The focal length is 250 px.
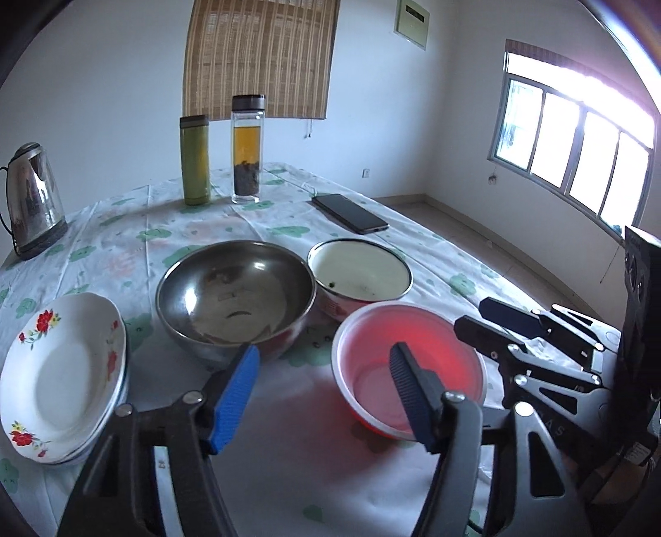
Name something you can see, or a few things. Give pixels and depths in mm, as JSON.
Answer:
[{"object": "red plastic bowl", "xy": [443, 350], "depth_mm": 188}, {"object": "steel bowl", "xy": [236, 298], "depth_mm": 215}]

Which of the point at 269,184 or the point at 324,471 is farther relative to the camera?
the point at 269,184

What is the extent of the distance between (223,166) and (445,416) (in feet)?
6.389

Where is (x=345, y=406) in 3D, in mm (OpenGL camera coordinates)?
(17, -95, -177)

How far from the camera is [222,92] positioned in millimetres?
1278

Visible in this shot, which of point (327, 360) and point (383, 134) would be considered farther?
point (383, 134)

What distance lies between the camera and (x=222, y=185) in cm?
55.2

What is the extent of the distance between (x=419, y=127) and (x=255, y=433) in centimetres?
320.1

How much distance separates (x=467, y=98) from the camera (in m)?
2.112

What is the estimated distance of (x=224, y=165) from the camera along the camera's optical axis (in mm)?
1615

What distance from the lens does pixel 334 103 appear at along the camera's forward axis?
177.3cm

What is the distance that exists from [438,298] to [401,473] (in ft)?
0.705

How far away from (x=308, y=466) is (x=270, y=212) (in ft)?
1.292

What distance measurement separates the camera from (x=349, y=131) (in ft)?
6.603

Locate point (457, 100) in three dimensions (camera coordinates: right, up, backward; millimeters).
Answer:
(1687, 2295, -2220)

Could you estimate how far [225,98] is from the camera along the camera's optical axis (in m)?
1.318

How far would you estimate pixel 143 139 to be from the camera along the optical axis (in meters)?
1.130

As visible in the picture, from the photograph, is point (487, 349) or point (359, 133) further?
point (359, 133)
